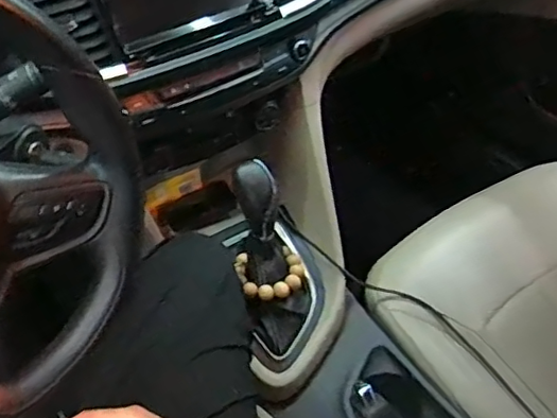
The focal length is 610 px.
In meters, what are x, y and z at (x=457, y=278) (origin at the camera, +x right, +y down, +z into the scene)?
(0.251, 0.099, 0.900)

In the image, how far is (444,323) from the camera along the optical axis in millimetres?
799

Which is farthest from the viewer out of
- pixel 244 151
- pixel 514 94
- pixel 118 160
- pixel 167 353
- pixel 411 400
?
pixel 514 94

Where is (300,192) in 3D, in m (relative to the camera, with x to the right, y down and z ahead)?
(0.028, -0.022, 0.822)

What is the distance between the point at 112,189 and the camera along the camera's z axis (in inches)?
18.48

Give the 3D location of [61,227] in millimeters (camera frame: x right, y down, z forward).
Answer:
(-172, 15, 467)

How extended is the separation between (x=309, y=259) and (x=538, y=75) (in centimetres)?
56.5

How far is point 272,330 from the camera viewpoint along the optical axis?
741mm

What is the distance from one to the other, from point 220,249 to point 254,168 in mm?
105

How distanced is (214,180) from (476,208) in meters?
0.367

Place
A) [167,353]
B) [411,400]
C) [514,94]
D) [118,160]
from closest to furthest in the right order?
[118,160]
[167,353]
[411,400]
[514,94]

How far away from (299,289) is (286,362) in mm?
92

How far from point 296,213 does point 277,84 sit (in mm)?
178

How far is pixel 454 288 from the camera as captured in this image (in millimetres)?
907

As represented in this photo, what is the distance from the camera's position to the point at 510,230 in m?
0.906

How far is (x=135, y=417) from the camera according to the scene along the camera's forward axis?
0.505m

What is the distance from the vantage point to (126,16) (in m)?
0.801

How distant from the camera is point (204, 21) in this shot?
722 mm

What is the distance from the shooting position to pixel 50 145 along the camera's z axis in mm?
585

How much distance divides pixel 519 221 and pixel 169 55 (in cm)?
54.7

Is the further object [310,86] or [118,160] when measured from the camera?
[310,86]

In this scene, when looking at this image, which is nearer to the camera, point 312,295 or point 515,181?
point 312,295
